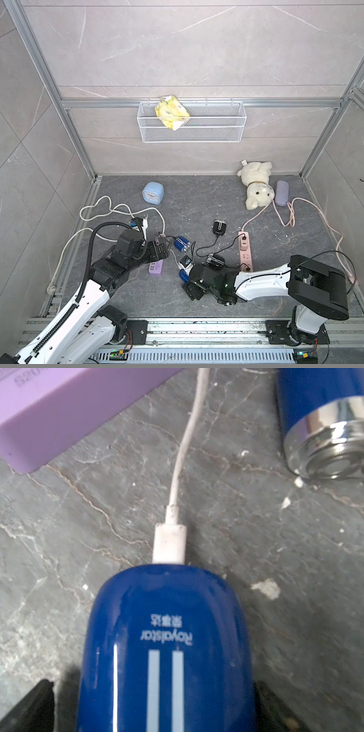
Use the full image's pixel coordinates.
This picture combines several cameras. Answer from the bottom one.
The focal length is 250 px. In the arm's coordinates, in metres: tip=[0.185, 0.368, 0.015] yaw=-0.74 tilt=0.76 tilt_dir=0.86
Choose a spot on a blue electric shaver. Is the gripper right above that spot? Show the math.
Blue electric shaver: at (166, 664)
Going straight down, the gripper lands at: (156, 691)
Error right in the image ≈ 0.003 m
Error up in the image ≈ 0.013 m
Image right, in the arm's axes = (cos(yaw), sin(yaw)) = (cos(-0.74), sin(-0.74)) = (0.738, -0.674)
Image up, in the arm's axes = (-sin(yaw), cos(yaw)) = (0.674, 0.738)
Move = error right · image right + error up · image up = 0.003 · (0.738, -0.674) + 0.013 · (0.674, 0.738) = (0.011, 0.008) m
Goal = tip + move = (0.185, 0.368) + (0.011, 0.008) = (0.196, 0.376) m
Distance to move = √(0.011² + 0.008²) = 0.014 m
Lined up (within 0.02 m)? 0.014 < 0.02, so yes
